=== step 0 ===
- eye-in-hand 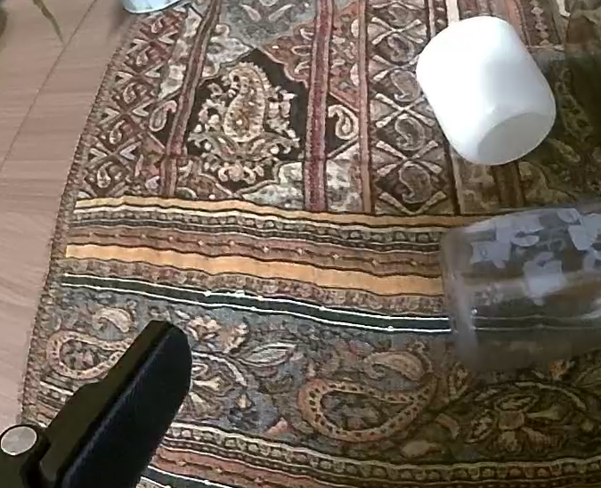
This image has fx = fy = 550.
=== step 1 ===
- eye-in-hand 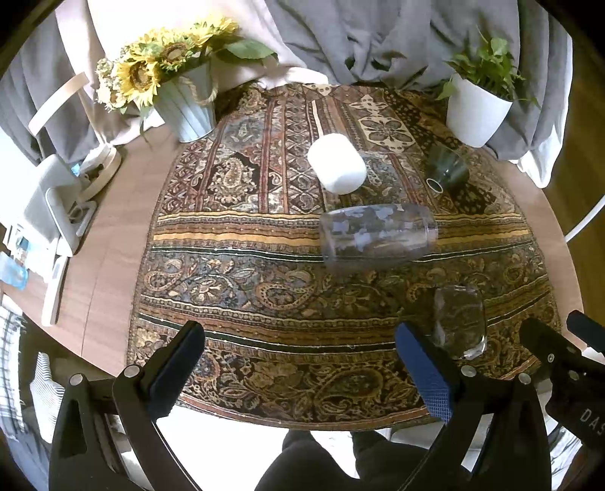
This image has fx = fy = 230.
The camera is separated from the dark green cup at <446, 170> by 11 inches.
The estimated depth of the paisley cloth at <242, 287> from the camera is 10 inches.
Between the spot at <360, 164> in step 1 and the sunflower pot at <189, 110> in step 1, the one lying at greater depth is the sunflower pot at <189, 110> in step 1.
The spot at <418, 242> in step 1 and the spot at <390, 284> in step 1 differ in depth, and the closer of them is the spot at <418, 242> in step 1.
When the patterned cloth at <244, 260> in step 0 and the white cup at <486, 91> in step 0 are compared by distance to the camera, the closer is the white cup.
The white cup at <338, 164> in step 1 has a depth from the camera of 11 inches.
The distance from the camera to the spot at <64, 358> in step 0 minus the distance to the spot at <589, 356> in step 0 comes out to 3 inches.
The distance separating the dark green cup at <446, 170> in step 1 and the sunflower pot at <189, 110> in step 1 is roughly 18 inches.
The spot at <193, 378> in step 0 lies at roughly 11 inches from the camera.
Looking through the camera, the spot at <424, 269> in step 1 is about 10 inches away.
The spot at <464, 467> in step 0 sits 9 inches from the camera.
